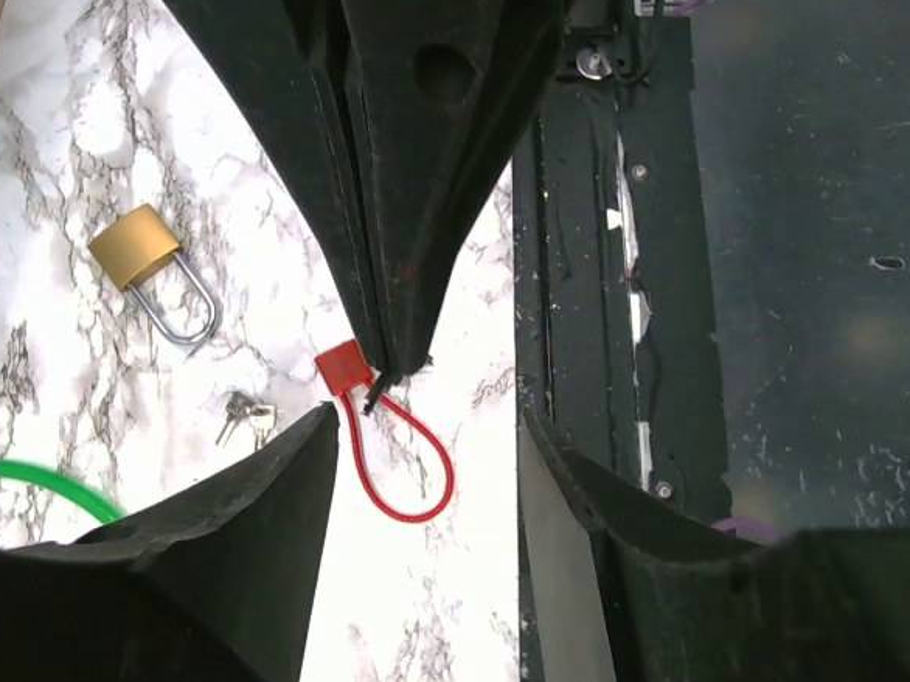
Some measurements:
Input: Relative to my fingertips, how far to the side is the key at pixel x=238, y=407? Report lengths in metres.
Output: 0.153 metres left.
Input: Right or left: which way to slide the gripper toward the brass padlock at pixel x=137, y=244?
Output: Left.
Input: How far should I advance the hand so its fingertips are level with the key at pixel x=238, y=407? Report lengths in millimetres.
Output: 173 millimetres.
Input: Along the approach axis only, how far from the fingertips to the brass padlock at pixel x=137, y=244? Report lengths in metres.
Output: 0.270 metres.
